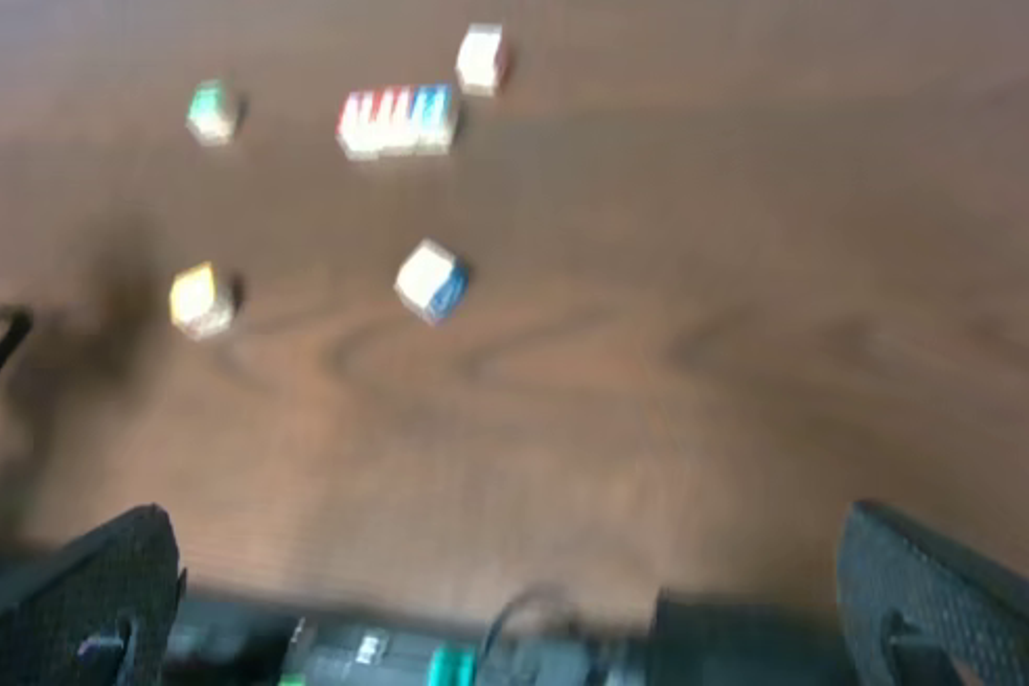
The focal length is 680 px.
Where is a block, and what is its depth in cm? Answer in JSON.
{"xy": [201, 300], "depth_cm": 49.1}
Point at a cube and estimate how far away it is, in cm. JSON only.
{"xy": [429, 281], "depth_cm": 45.6}
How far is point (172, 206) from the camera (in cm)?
58.7
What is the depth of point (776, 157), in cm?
47.8
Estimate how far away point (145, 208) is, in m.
0.593
